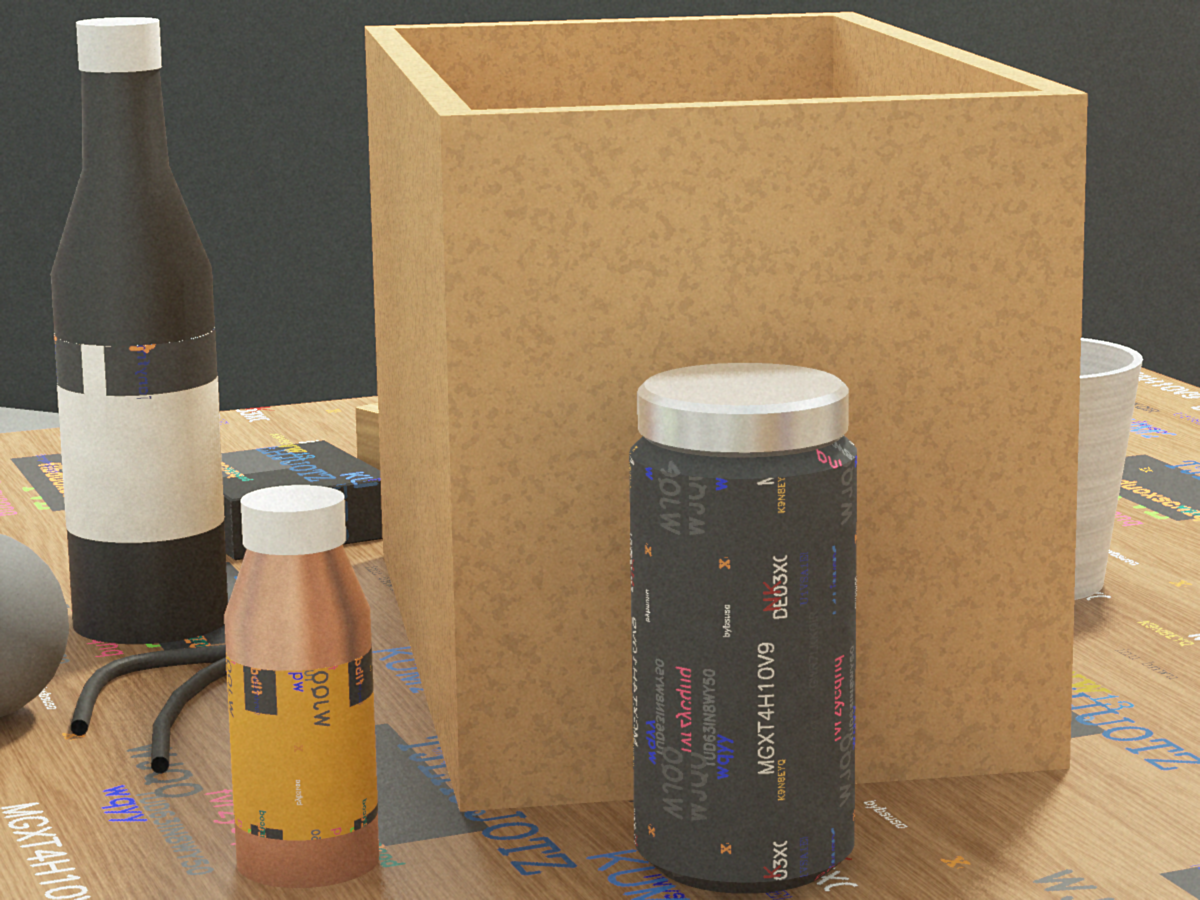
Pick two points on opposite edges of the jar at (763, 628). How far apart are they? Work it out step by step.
Real size: about 6.5 cm
Opposite edges: (631, 628), (855, 628)
Size in pixels = 855 - 631 = 224 px
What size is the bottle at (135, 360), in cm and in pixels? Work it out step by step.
Real size: about 23.4 cm
Opposite edges: (117, 18), (151, 643)
Size in pixels = sqrt((151 - 117)^2 + (643 - 18)^2) = 626 px
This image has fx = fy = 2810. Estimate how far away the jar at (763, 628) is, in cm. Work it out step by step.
Depth = focal length * real size / size in pixels = 2810 * 6.5 / 224 = 81.5 cm
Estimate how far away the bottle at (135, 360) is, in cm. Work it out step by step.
Depth = focal length * real size / size in pixels = 2810 * 23.4 / 626 = 105.0 cm
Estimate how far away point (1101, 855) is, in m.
0.845
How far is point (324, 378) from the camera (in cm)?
491.9
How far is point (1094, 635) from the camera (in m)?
1.056
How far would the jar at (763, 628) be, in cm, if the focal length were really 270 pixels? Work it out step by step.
Depth = focal length * real size / size in pixels = 270 * 6.5 / 224 = 7.8 cm
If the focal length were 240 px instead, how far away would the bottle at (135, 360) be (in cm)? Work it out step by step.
Depth = focal length * real size / size in pixels = 240 * 23.4 / 626 = 9.0 cm
